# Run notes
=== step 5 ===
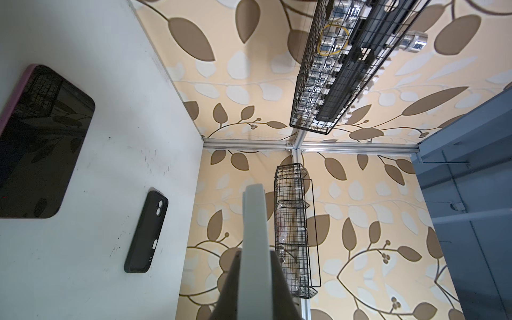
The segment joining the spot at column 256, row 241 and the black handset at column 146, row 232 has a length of 39.8 centimeters.
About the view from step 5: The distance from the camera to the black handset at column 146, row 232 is 37.9 centimeters.
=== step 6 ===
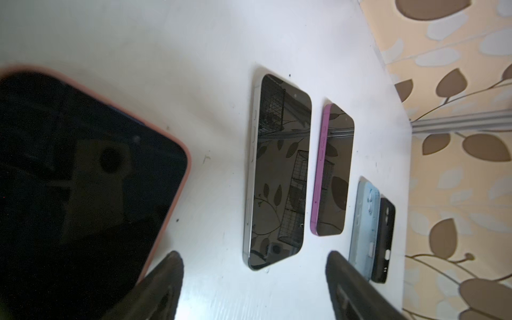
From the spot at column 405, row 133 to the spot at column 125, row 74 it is 67.1 centimeters.
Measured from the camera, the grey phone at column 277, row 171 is 15.4 centimeters away.
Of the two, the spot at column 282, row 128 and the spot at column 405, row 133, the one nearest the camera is the spot at column 282, row 128.
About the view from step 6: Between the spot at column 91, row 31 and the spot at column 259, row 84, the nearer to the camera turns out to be the spot at column 91, row 31.
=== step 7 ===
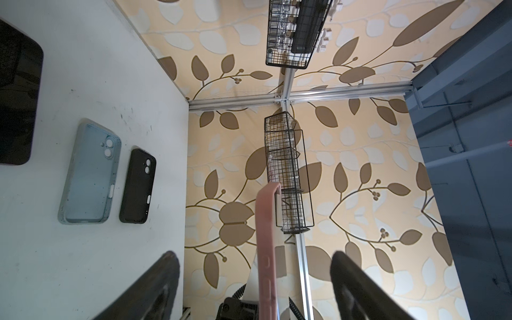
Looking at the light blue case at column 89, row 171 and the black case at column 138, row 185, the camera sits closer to the light blue case.
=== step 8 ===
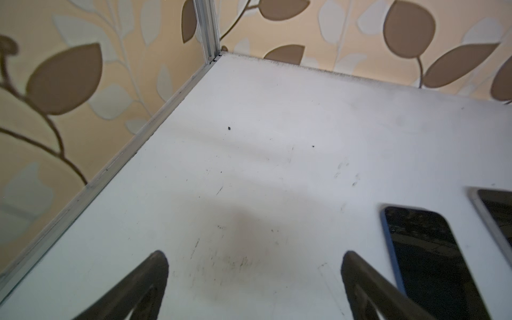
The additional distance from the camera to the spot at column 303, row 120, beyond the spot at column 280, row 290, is 14.1 centimeters.
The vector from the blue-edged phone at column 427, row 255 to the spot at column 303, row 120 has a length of 22.7 centimeters.
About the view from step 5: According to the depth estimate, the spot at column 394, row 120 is 65.2 centimeters from the camera.
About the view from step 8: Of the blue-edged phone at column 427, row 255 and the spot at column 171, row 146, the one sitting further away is the spot at column 171, row 146.
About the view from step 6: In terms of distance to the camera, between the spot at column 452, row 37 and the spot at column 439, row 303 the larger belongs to the spot at column 439, row 303.
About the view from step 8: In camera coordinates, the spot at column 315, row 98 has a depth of 35.3 centimeters.
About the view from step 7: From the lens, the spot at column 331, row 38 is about 53.3 centimeters away.
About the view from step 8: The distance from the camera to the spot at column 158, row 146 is 27.9 centimeters.
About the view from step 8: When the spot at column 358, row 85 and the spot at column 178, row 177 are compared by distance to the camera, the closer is the spot at column 178, row 177.
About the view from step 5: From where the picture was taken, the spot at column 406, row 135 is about 73.9 centimeters away.
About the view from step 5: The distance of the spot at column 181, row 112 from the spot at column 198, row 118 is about 12.8 centimeters.
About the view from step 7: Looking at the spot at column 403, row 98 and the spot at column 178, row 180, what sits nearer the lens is the spot at column 178, row 180.
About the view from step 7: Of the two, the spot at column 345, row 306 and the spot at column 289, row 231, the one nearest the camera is the spot at column 345, row 306.
